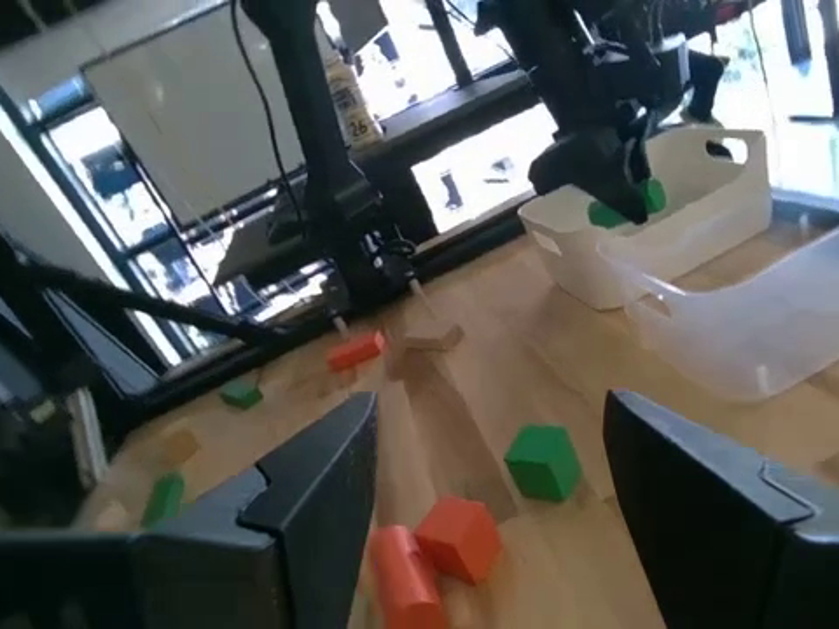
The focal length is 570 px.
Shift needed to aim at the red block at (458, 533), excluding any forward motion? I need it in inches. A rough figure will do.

0 to the left, then 6 down

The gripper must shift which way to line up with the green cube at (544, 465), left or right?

right

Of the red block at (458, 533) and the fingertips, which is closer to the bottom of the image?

the red block at (458, 533)

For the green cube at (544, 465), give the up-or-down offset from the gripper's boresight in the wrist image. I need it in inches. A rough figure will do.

5 down

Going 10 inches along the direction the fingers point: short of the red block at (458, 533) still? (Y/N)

N

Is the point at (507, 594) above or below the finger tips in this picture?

below

